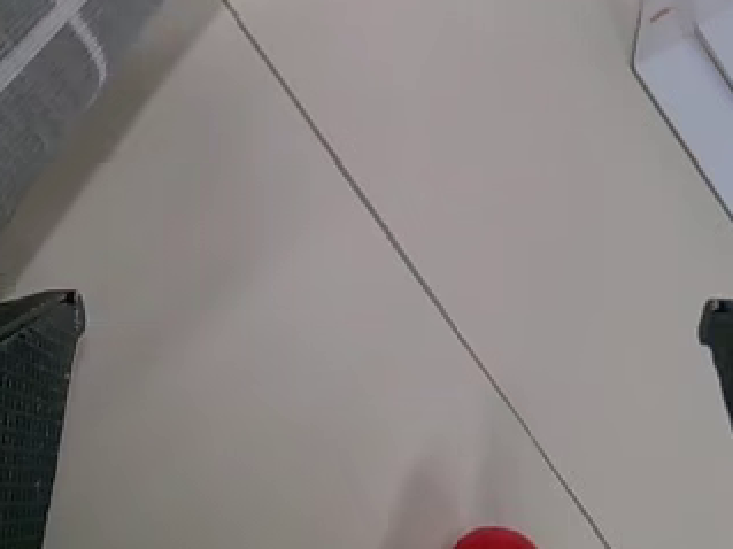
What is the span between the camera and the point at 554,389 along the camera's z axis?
0.20 meters

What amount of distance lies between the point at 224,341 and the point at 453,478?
2.03 inches

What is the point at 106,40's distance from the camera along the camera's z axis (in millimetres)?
104

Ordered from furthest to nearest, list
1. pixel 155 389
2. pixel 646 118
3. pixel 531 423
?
pixel 646 118 → pixel 531 423 → pixel 155 389

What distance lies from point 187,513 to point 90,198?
42mm

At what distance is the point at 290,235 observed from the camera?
146mm

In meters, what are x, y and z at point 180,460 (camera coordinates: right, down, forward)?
(-0.023, 0.023, 0.109)

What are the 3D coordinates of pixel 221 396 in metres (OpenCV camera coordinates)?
(-0.019, 0.016, 0.119)

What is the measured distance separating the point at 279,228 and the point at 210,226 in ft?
0.05

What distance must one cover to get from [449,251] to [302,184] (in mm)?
43

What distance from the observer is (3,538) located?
2.88 inches

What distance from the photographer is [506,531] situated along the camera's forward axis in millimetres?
144

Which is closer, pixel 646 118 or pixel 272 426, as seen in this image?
pixel 272 426

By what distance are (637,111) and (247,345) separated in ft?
0.86

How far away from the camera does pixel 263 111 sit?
156mm

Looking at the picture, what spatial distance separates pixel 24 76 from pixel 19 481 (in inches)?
1.60

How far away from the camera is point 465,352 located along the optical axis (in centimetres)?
17.4

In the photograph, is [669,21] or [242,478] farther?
[669,21]

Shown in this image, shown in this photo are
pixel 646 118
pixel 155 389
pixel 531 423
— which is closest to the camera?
pixel 155 389

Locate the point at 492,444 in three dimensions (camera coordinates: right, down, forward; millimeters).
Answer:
(23, 31, 167)

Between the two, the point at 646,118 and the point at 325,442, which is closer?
the point at 325,442

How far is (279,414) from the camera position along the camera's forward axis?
12.6 centimetres

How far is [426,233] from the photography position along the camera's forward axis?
0.18 meters
